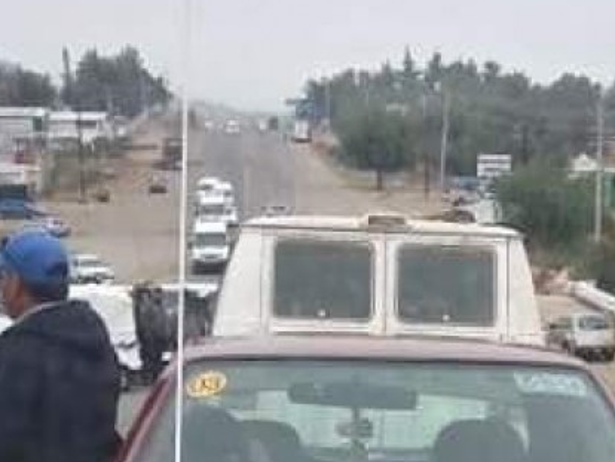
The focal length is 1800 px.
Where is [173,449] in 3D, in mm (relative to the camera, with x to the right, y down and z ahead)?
(-324, 525, 4331)

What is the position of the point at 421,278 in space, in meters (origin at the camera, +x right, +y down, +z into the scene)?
(0.71, 0.29, 11.17)

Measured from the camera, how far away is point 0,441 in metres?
4.67

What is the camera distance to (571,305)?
5366 cm

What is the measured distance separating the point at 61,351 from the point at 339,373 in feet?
2.45

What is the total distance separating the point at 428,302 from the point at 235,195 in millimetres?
56555

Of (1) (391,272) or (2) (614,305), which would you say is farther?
(2) (614,305)

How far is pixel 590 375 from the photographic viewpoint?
4.81m

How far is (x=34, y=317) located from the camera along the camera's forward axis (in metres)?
4.80

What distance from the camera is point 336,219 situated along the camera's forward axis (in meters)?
11.8

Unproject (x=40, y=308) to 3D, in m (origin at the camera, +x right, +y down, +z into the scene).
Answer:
(-0.71, 0.21, 4.83)

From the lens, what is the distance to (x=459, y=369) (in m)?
4.66

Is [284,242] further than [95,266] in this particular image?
No

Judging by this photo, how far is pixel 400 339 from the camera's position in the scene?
16.9ft

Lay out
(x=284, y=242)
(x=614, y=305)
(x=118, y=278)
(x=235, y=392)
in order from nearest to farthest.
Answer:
(x=235, y=392)
(x=284, y=242)
(x=614, y=305)
(x=118, y=278)

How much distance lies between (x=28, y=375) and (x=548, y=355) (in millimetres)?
1391

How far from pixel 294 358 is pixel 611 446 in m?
0.85

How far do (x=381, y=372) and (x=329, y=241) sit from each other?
6563 millimetres

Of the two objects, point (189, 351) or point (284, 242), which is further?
point (284, 242)

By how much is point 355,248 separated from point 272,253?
517 mm

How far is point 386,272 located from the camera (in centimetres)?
1119

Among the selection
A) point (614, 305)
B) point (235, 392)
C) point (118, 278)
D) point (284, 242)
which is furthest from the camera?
point (118, 278)

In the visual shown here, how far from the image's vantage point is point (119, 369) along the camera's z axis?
506 centimetres
